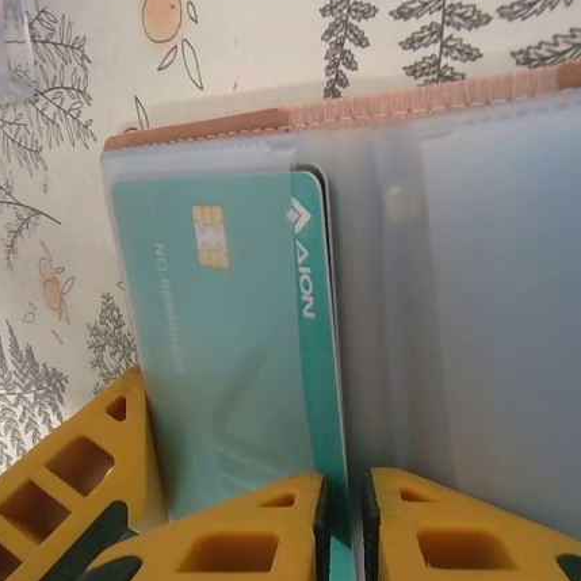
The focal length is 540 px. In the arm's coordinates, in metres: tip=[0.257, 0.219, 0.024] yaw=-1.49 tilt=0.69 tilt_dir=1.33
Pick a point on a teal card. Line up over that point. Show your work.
Teal card: at (236, 331)
Going straight down, the gripper lands at: (349, 495)
Error right in the image: about -0.024 m
Error up in the image: about 0.026 m
Image right, in the arm's axes = (cos(yaw), sin(yaw)) = (cos(-1.49), sin(-1.49)) = (0.081, -0.997)
Image up, in the arm's axes = (-sin(yaw), cos(yaw)) = (0.997, 0.081)
Move = error right * image right + error up * image up = -0.024 * (0.081, -0.997) + 0.026 * (0.997, 0.081) = (0.024, 0.026) m
New position = tip + move = (0.257, 0.219) + (0.024, 0.026) = (0.281, 0.245) m
Length of the move = sqrt(0.024^2 + 0.026^2) = 0.035 m
Already lined up (within 0.02 m)? 0.035 >= 0.02, so no
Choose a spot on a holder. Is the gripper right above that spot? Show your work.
Holder: at (451, 99)
Going straight down, the gripper lands at: (349, 495)
Error right in the image: about 0.012 m
Error up in the image: about 0.065 m
Image right, in the arm's axes = (cos(yaw), sin(yaw)) = (cos(-1.49), sin(-1.49)) = (0.081, -0.997)
Image up, in the arm's axes = (-sin(yaw), cos(yaw)) = (0.997, 0.081)
Move = error right * image right + error up * image up = 0.012 * (0.081, -0.997) + 0.065 * (0.997, 0.081) = (0.066, -0.007) m
New position = tip + move = (0.257, 0.219) + (0.066, -0.007) = (0.323, 0.212) m
Length of the move = sqrt(0.066^2 + (-0.007)^2) = 0.066 m
Lined up (within 0.02 m)? 0.066 >= 0.02, so no
